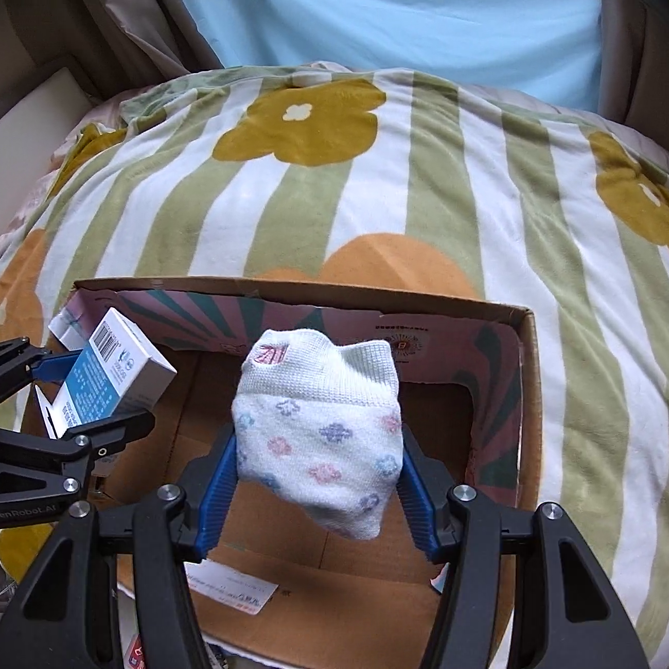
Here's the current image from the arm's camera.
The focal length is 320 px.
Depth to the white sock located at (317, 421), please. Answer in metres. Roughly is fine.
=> about 0.10 m
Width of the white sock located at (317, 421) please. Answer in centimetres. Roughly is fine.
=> about 6 cm
